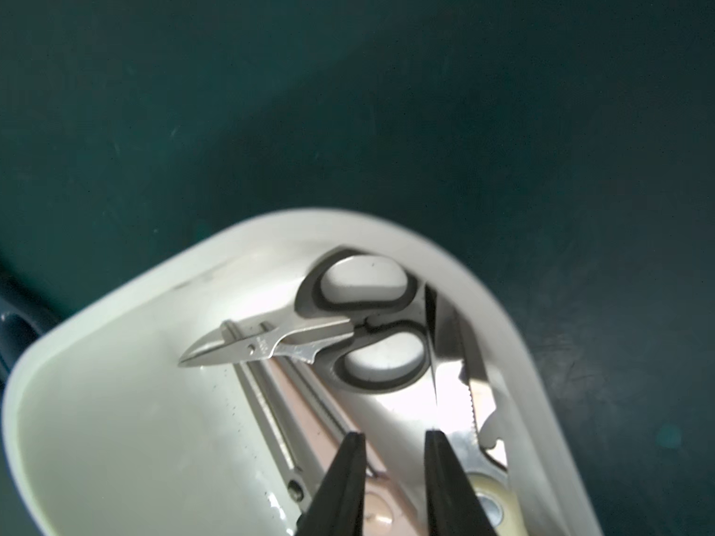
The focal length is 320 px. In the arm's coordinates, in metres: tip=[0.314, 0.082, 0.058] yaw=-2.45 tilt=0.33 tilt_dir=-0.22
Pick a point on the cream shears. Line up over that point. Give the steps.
Cream shears: at (507, 517)
Where the gripper would land: (402, 387)
Error right in the picture: about 0.041 m
Error up in the picture: about -0.031 m
Picture right, in the arm's axes = (cos(yaw), sin(yaw)) = (cos(-2.45), sin(-2.45)) = (-0.770, -0.638)
Picture up, in the arm's axes = (-sin(yaw), cos(yaw)) = (0.638, -0.770)
Move = error right * picture right + error up * picture up = 0.041 * (-0.770, -0.638) + (-0.031) * (0.638, -0.770) = (-0.051, -0.002) m
Target = tip + move = (0.314, 0.082) + (-0.051, -0.002) = (0.263, 0.080) m
Length of the move = sqrt((-0.051)^2 + (-0.002)^2) = 0.051 m
Lined up before moving (within 0.02 m)? 0.051 >= 0.02, so no
